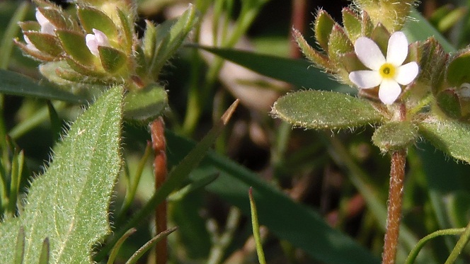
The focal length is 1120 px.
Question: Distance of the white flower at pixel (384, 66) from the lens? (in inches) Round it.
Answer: 4

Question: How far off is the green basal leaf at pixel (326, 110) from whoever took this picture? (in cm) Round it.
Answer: 11

